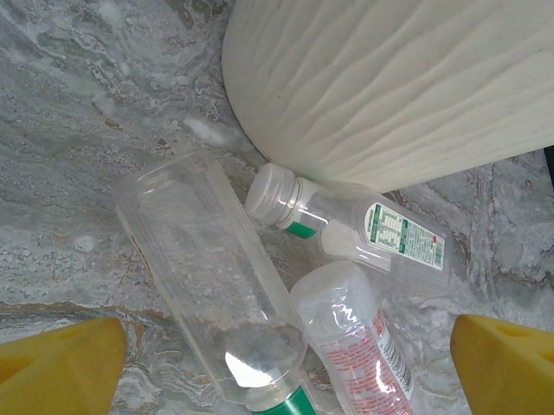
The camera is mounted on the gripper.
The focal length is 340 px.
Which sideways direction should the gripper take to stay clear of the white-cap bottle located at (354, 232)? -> Left.
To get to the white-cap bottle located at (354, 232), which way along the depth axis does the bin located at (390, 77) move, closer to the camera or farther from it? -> Farther.
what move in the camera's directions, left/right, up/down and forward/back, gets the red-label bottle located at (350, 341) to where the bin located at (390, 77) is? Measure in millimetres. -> 6mm to the right, 144mm up, 60mm back.
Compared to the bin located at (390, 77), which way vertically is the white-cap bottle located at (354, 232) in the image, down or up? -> Down.
